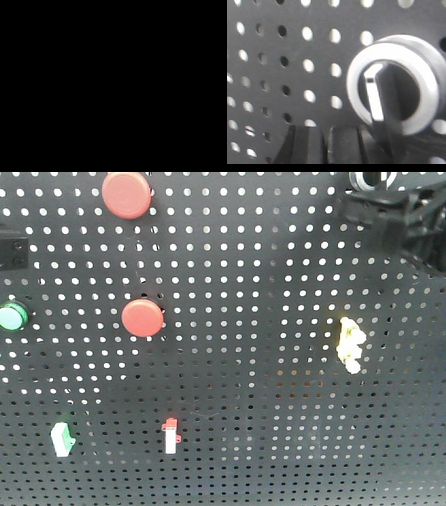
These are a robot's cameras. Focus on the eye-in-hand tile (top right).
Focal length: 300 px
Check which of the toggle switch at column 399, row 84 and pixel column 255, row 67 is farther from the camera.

Pixel column 255, row 67.

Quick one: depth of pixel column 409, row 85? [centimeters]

Roughly 11.4 cm.

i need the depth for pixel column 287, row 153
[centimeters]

Roughly 9.3 cm.

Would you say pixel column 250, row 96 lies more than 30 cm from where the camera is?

No.

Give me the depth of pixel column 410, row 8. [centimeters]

Roughly 12.6 cm.

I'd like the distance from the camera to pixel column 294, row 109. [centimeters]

Roughly 17.0 cm.

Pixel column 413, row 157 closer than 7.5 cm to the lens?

No.

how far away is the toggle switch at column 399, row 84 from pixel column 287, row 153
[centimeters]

Roughly 5.0 cm.

